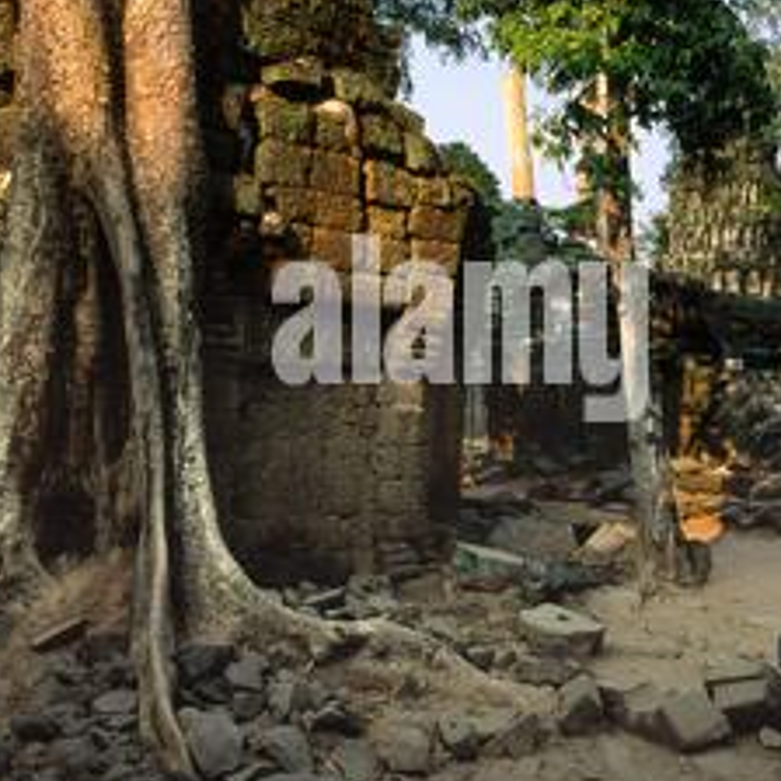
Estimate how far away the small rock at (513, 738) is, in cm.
387.5
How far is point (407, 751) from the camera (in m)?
3.724
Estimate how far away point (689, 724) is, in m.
3.936
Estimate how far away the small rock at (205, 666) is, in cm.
411.7
